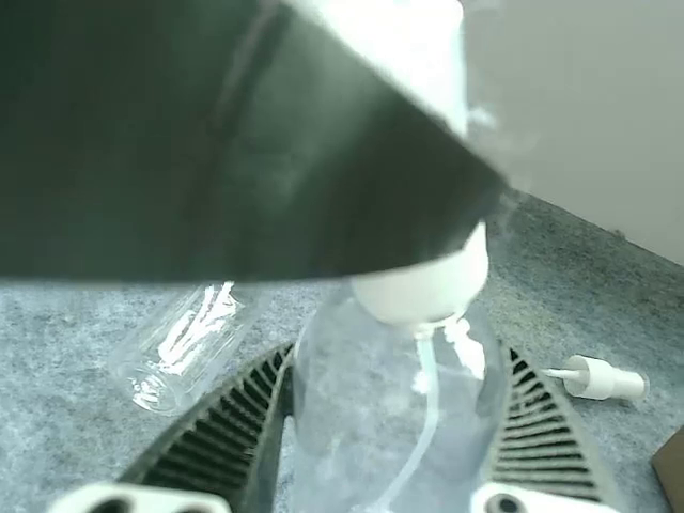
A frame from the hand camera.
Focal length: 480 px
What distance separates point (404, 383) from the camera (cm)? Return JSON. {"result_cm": 9.2}
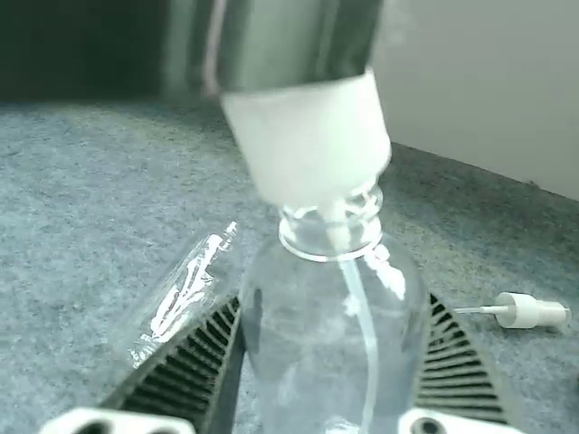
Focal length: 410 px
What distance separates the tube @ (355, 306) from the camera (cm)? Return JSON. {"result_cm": 8.9}
